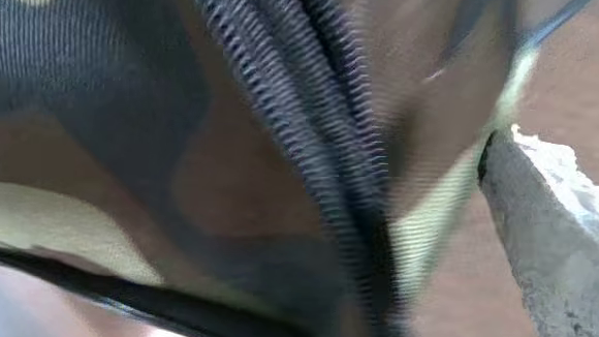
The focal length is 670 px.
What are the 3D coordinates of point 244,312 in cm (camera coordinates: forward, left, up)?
(20.8, 1.8, -4.5)

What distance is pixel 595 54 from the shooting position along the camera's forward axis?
0.870 feet

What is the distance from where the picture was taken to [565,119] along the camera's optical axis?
0.29 metres

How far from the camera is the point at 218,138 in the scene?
0.14m

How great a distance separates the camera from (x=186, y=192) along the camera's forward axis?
164 millimetres

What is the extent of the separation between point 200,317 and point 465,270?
19.5cm

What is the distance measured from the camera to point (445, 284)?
0.39 metres

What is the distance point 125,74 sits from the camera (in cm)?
14.4

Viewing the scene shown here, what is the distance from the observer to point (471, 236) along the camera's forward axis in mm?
353

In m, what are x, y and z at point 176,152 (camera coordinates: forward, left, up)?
(0.155, 0.029, 0.004)

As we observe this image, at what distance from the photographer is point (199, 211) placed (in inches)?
6.50

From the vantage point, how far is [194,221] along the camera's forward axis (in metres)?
0.17

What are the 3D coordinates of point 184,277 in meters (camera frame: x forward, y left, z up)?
(0.199, 0.035, -0.033)

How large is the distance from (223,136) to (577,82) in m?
0.18
